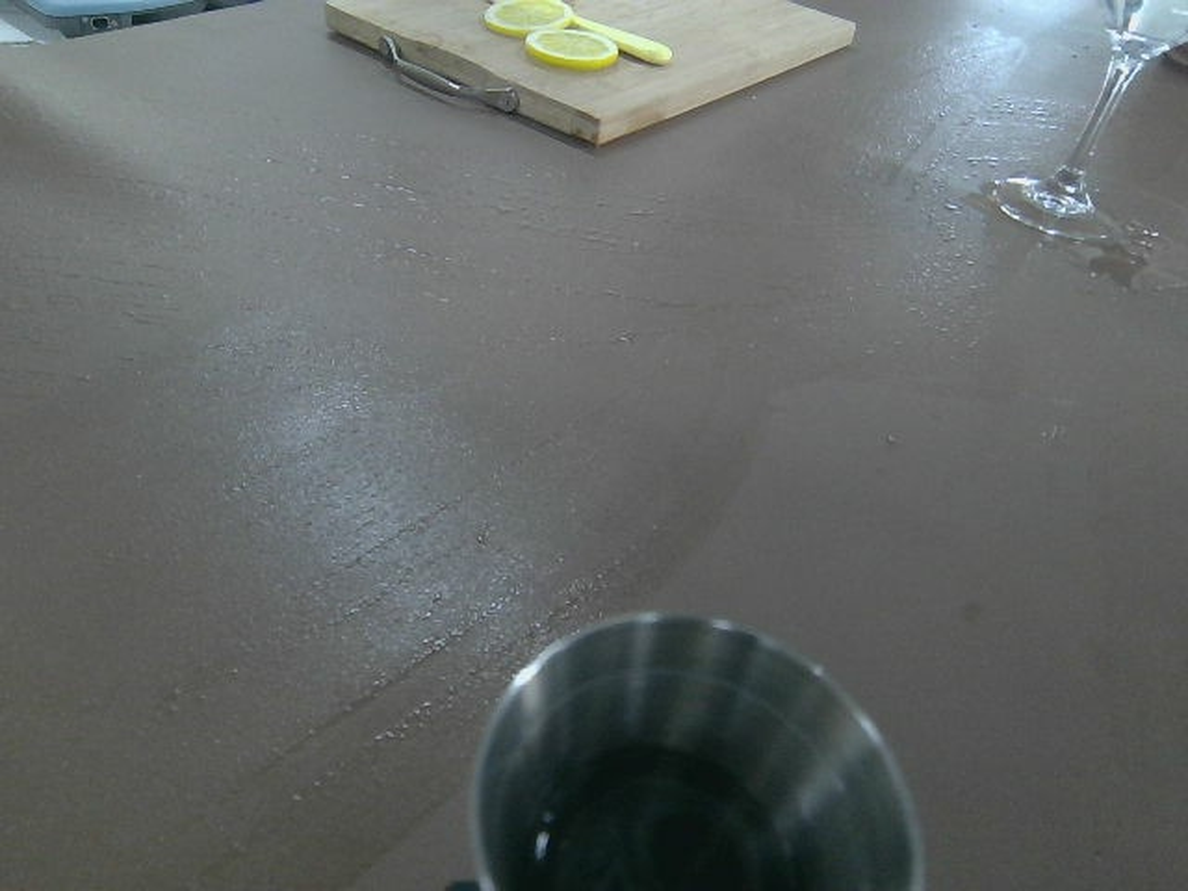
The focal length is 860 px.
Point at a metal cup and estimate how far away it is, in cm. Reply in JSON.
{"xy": [671, 752], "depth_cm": 21.2}
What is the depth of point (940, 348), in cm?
37.7
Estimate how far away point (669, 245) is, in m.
0.417
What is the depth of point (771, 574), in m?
0.270
